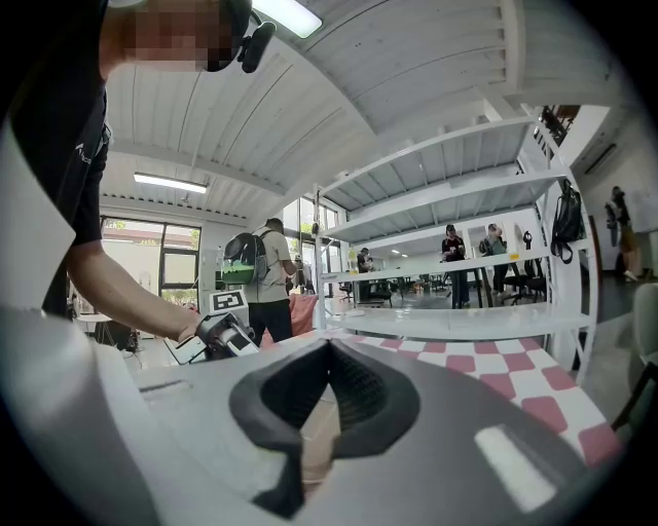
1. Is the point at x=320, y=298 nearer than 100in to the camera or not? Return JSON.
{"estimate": true}
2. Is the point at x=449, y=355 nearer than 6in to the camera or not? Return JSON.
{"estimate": false}
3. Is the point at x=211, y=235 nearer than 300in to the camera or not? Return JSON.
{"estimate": true}
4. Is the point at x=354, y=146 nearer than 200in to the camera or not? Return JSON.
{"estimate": true}
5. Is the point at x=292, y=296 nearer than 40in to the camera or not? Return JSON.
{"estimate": false}
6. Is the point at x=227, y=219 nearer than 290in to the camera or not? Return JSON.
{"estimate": true}
